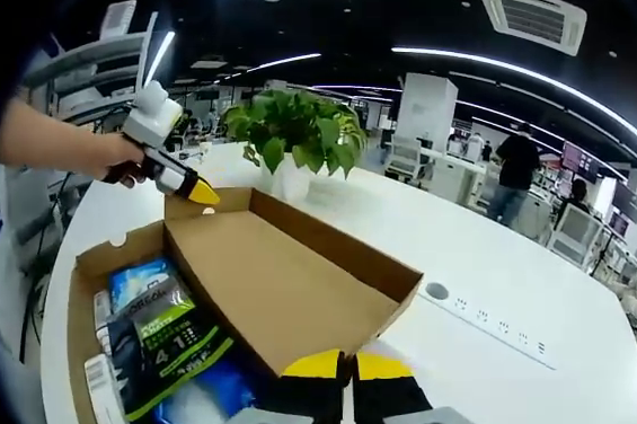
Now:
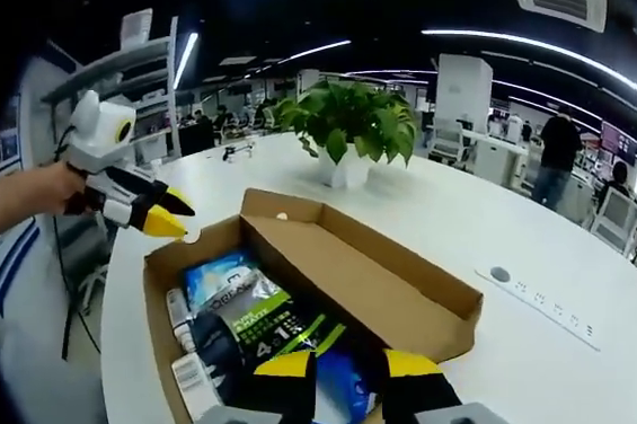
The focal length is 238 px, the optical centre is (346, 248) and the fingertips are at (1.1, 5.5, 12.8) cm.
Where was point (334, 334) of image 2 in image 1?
[222, 348]
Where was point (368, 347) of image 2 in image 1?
[254, 363]
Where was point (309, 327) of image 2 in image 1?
[203, 338]
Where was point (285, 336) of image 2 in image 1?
[182, 345]
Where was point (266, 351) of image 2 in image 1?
[164, 359]
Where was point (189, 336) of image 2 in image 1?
[108, 339]
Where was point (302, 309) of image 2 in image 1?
[201, 320]
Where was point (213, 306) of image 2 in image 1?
[130, 310]
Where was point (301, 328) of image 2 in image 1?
[197, 339]
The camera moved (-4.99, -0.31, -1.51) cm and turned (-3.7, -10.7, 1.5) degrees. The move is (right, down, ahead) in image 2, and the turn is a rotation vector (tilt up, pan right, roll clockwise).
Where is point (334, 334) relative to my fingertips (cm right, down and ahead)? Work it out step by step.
Match in image 1: (222, 348)
Lens distortion: too large to triangulate
Depth by eye ≈ 18.2 cm
Right of the camera ≈ -1.0 cm
Down from the camera ≈ 6.9 cm
From the fingertips = (right, down, depth) - fingertips = (-1.0, 6.9, 18.2) - (1.1, 5.5, 12.8) = (-2.1, 1.4, 5.4) cm
Between the fingers? no
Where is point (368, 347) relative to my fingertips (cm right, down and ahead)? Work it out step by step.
Match in image 1: (254, 363)
Lens distortion: too large to triangulate
Depth by eye ≈ 17.0 cm
Right of the camera ≈ 1.6 cm
Down from the camera ≈ 7.6 cm
From the fingertips = (right, down, depth) - fingertips = (1.6, 7.6, 17.0) - (1.1, 5.5, 12.8) = (0.5, 2.1, 4.2) cm
Between the fingers? no
